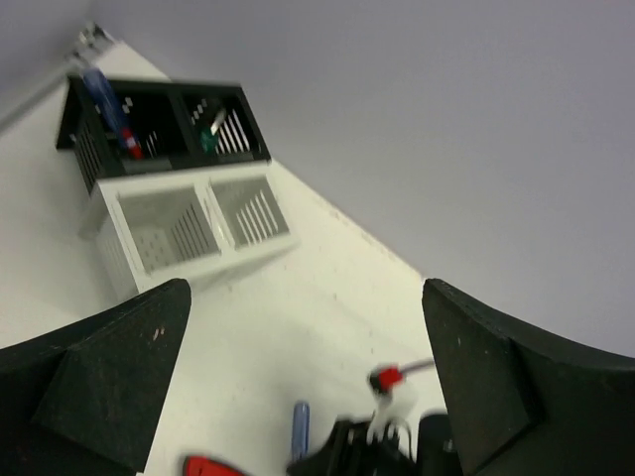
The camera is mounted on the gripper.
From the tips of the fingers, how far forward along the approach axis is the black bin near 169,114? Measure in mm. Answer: 277 millimeters
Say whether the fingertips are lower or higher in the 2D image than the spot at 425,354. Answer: Higher
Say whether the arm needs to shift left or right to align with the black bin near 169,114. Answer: Left
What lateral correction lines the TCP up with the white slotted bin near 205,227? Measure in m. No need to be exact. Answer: Left 0.11 meters
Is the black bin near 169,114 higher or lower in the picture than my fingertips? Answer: Higher
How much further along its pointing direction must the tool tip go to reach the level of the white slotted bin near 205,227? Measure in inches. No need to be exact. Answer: 7 inches
